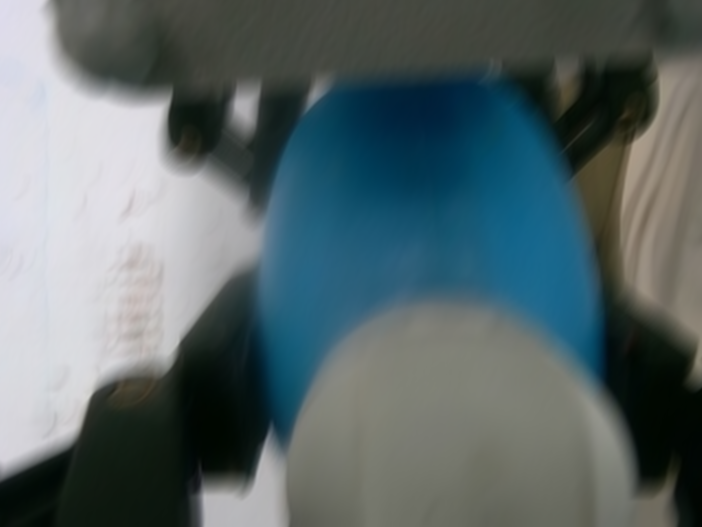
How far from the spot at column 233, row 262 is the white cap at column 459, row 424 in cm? 27.0 cm
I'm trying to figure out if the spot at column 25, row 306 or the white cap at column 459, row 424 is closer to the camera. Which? the white cap at column 459, row 424
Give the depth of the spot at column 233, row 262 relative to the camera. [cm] 30.7 cm
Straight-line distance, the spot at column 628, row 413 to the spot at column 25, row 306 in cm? 35.1 cm
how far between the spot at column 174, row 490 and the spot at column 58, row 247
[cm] 31.2 cm
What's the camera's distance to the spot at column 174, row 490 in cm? 5.2 cm
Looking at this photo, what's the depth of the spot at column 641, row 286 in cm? 39.6 cm
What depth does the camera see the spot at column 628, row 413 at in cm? 7.2 cm
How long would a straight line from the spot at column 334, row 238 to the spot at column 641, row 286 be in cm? 41.0 cm
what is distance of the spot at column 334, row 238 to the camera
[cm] 7.1 cm
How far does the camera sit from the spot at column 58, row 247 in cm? 31.1 cm
